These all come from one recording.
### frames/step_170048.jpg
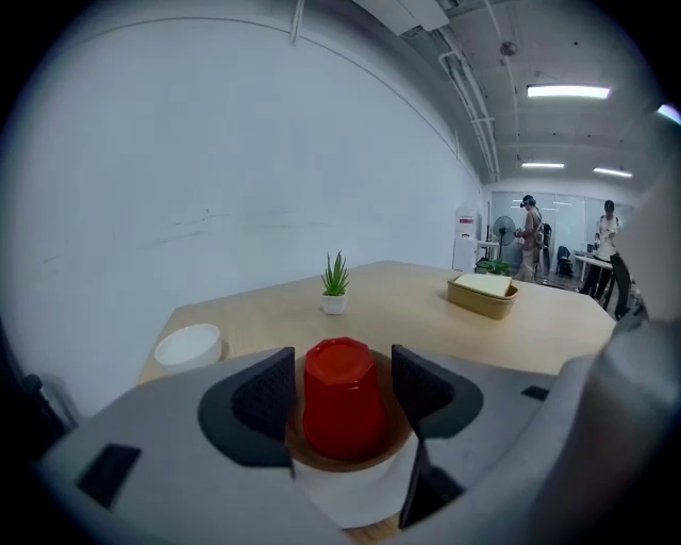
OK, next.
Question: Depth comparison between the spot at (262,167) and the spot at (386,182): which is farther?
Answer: spot at (386,182)

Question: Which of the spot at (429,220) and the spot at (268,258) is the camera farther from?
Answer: spot at (429,220)

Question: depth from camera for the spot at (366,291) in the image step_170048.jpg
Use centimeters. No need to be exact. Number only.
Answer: 48

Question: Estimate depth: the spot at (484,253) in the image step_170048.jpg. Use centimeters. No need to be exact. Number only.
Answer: 340

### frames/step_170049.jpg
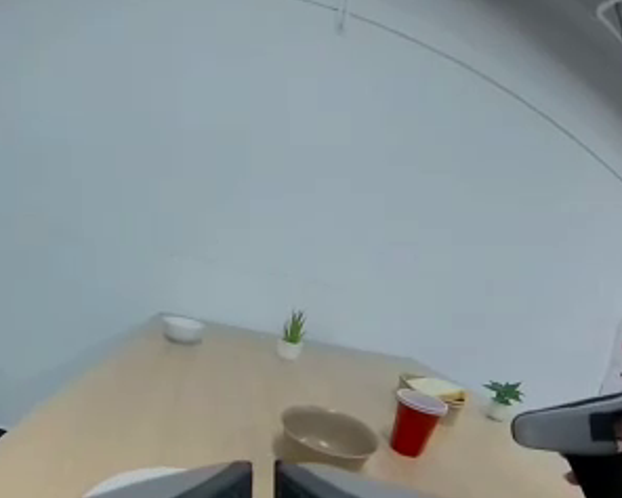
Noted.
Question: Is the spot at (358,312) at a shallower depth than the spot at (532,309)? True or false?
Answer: true

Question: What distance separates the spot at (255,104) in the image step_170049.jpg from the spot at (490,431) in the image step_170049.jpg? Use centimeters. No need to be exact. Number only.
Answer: 125

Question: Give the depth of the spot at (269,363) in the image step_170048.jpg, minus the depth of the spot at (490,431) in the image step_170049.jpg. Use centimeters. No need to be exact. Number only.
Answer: -49

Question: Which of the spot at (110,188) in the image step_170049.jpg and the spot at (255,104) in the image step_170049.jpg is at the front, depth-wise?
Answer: spot at (110,188) in the image step_170049.jpg

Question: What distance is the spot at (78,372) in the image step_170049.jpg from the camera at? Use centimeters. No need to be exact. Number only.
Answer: 93

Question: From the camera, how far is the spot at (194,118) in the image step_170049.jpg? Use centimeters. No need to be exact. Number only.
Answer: 111

